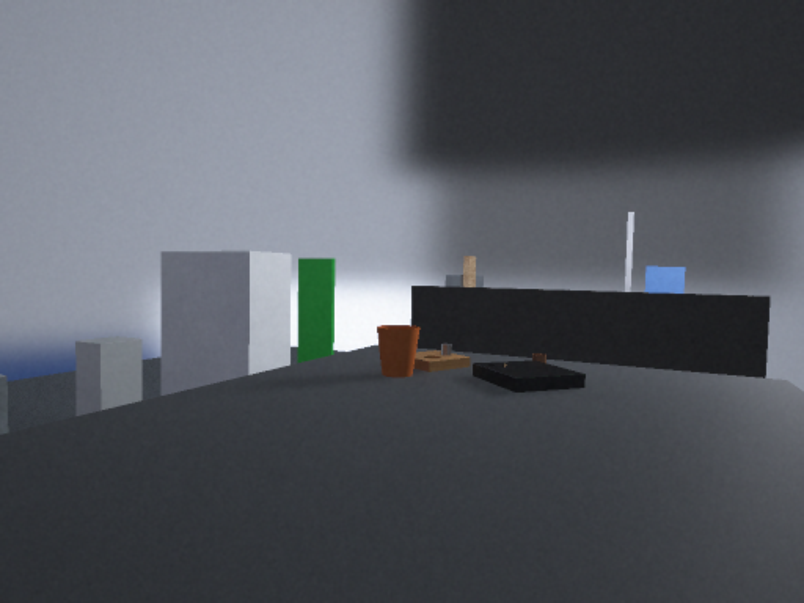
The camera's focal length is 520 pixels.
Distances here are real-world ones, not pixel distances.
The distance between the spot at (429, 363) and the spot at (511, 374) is 205 mm.
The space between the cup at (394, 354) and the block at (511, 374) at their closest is 120 mm.
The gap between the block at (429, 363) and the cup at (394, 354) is 40 mm.
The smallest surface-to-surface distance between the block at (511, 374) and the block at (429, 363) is 79 mm.
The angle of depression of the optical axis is 3 degrees.
